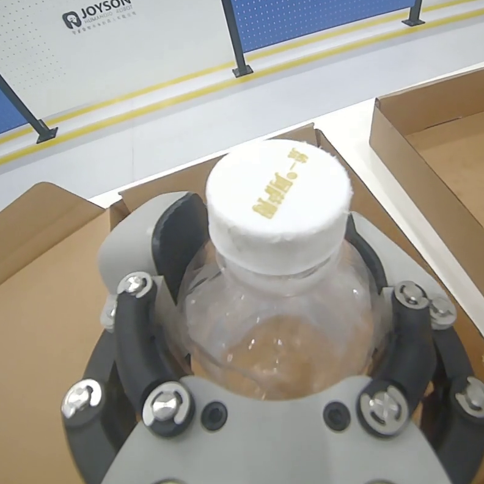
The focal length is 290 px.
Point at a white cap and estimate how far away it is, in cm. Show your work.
Pixel: (277, 197)
Edge pixels: (208, 207), (348, 207)
Size in pixels = 348 - 208 = 140 px
Physical size ~ 3.7 cm
Distance = focal length * physical size / size in pixels = 290 * 3.7 / 140 = 7.7 cm
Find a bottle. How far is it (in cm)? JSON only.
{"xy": [282, 311], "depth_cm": 8.9}
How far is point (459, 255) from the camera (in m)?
0.26
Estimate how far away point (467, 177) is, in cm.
32.0
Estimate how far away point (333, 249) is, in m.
0.08
